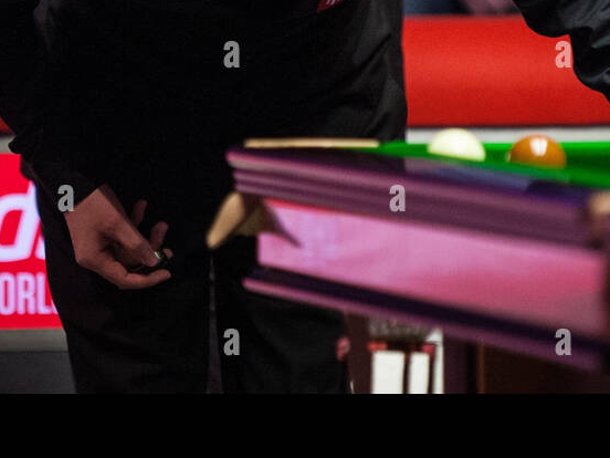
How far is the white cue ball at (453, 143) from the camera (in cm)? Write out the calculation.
Opposite edges: (427, 143), (485, 153)
Actual span: about 6.7 cm
Span in pixels = sqrt((485 - 427)^2 + (153 - 143)^2) = 59 px
Focal length: about 3050 px
Depth = focal length * actual span / span in pixels = 3050 * 6.7 / 59 = 346.4 cm
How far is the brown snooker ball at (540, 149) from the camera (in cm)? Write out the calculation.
Opposite edges: (509, 151), (566, 158)
Actual span: about 6.2 cm
Span in pixels = sqrt((566 - 509)^2 + (158 - 151)^2) = 57 px
Depth = focal length * actual span / span in pixels = 3050 * 6.2 / 57 = 331.8 cm
